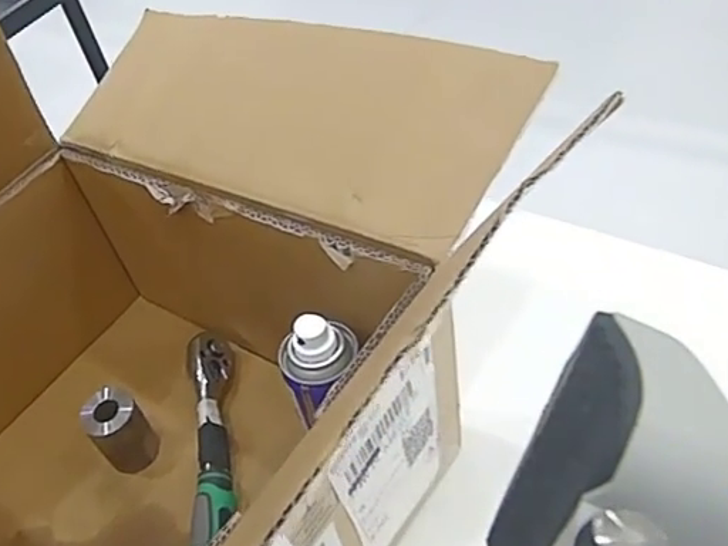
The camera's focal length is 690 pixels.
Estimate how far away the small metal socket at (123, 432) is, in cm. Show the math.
Actual span: about 5.9 cm
Edges: (94, 394), (148, 466)
Apparent span = sqrt((148 - 94)^2 + (466 - 394)^2) = 90 px
Depth = focal length * actual span / apparent span = 690 * 5.9 / 90 = 45.2 cm
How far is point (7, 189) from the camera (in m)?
0.464
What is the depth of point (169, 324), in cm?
54.4
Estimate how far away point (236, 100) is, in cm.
41.3
